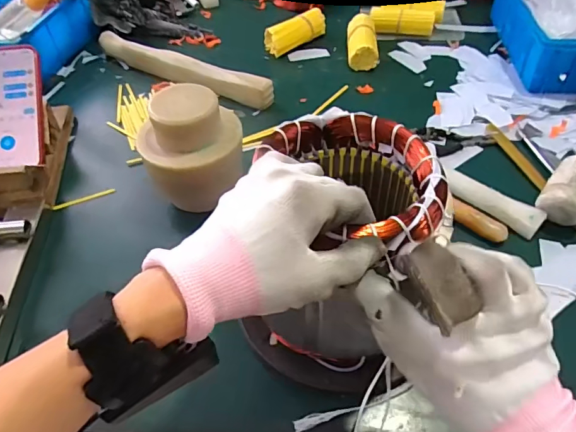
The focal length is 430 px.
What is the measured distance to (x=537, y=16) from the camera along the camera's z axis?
1.967 ft

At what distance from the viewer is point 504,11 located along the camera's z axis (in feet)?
2.377

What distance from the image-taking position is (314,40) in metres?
0.747

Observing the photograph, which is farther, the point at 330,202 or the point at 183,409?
the point at 183,409

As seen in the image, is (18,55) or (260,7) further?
(260,7)

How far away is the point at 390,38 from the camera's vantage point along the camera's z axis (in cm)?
76.0

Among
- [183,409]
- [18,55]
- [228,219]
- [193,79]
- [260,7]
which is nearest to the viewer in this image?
[228,219]

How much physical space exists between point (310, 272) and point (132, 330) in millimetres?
92

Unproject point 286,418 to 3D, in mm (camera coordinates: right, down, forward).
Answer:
(-2, 170, 361)

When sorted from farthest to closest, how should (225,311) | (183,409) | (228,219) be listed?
(183,409), (228,219), (225,311)

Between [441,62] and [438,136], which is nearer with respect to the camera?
[438,136]

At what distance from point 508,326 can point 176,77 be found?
1.937 feet

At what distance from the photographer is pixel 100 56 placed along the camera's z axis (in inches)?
29.62

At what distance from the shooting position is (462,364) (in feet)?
0.716

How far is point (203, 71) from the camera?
63.6cm

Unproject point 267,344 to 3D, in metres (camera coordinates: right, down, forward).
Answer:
(-0.019, 0.115, 0.386)

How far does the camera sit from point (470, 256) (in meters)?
0.222

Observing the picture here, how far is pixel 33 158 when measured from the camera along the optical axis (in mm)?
528

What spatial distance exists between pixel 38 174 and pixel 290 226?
404 mm

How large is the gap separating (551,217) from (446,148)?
152 millimetres

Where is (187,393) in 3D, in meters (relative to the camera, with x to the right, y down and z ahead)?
(-0.086, 0.152, 0.366)

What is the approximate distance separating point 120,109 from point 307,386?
0.496 m

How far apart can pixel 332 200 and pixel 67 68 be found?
2.221 ft
